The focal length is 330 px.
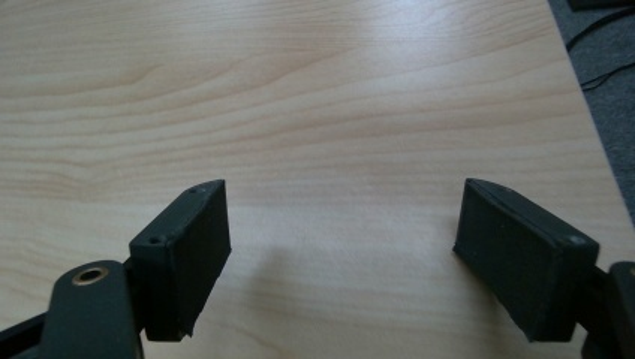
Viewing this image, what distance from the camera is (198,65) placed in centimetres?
17.9

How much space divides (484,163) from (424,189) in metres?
0.025

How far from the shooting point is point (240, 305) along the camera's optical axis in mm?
112

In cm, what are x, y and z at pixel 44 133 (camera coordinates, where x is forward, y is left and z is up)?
(17.4, 14.7, 2.5)

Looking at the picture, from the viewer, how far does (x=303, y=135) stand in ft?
0.468

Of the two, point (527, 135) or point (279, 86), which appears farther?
point (279, 86)

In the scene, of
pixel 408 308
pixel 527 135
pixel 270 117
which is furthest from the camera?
pixel 270 117

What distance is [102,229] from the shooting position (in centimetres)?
13.7

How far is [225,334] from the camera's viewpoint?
0.108 meters

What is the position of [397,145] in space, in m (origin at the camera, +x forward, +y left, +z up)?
(0.132, -0.033, 0.014)

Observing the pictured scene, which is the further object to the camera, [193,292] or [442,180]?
[442,180]

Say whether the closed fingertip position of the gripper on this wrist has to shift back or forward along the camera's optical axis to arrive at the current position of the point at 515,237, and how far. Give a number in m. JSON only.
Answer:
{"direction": "back", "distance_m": 0.042}

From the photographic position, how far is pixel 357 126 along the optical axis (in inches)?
5.51

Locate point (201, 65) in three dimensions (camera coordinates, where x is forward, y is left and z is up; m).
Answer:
(0.178, 0.063, 0.064)

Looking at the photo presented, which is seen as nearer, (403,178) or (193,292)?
(193,292)

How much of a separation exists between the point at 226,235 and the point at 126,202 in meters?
0.072

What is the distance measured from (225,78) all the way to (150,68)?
0.051m

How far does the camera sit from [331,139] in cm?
13.9

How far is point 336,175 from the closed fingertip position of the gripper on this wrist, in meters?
0.021

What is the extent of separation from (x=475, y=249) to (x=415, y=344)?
0.036 m

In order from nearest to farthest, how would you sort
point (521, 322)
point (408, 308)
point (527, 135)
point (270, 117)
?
point (521, 322) < point (408, 308) < point (527, 135) < point (270, 117)

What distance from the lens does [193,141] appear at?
152 mm

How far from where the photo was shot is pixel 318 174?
0.132 m

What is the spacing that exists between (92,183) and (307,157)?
102mm

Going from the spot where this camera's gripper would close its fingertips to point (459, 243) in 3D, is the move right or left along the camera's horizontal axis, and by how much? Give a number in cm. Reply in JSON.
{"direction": "right", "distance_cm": 3.8}

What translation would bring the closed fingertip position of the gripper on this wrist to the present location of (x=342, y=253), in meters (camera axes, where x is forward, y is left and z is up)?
(0.002, 0.000, -0.018)
